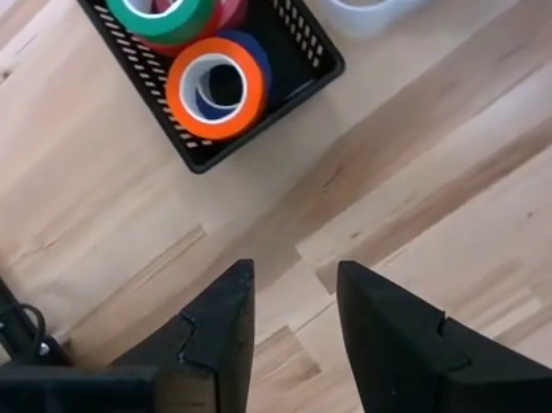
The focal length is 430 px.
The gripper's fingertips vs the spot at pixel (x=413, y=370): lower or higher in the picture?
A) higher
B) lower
A
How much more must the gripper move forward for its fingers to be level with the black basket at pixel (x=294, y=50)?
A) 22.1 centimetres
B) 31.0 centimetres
A
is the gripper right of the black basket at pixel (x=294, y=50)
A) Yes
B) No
B
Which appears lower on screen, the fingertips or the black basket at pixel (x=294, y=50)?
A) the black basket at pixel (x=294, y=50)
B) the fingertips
B
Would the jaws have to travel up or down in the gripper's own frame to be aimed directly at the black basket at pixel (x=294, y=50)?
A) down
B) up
B
